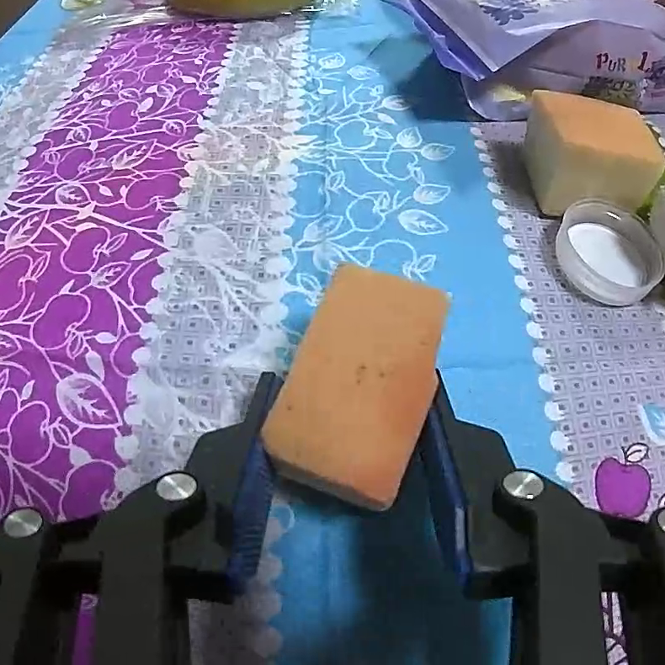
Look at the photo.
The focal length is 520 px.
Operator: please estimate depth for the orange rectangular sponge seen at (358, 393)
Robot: 9.9 cm.
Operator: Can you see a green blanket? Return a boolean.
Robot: False
